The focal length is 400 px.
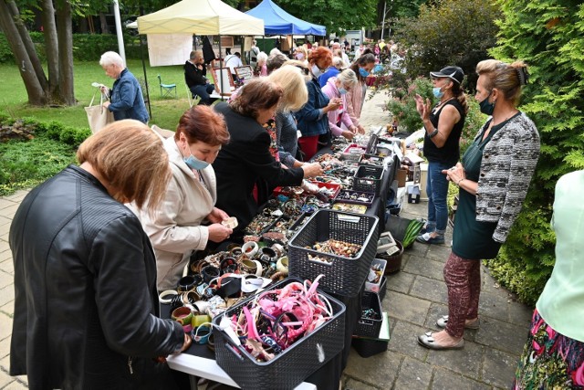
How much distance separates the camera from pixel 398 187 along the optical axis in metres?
5.32

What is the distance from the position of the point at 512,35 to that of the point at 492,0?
5696 mm

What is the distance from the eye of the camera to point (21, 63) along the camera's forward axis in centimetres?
1060

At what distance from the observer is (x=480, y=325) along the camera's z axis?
3291 mm

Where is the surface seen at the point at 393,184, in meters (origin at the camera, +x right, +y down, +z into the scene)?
(1.23, -0.13, 4.77)

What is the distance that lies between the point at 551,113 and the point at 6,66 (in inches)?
1044

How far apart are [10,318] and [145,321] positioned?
2.61 meters

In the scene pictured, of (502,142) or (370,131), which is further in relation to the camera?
(370,131)

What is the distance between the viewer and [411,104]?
24.7 feet

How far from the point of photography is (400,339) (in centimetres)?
312

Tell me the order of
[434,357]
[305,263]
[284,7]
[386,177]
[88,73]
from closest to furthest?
[305,263] < [434,357] < [386,177] < [88,73] < [284,7]

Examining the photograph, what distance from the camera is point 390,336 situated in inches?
123

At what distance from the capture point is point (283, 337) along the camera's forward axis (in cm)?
157

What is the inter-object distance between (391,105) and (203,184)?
6491 mm

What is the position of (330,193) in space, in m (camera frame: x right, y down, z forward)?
(0.34, -0.02, 3.43)

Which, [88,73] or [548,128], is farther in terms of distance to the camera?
[88,73]

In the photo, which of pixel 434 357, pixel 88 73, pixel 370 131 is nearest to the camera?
pixel 434 357

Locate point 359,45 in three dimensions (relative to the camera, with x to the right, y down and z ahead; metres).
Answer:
(4.93, -11.01, 29.16)

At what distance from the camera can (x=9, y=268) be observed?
154 inches

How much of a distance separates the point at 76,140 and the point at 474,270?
7638 millimetres

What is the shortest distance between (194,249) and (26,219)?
104cm

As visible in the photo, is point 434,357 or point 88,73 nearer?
point 434,357

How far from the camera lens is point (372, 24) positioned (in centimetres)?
3128
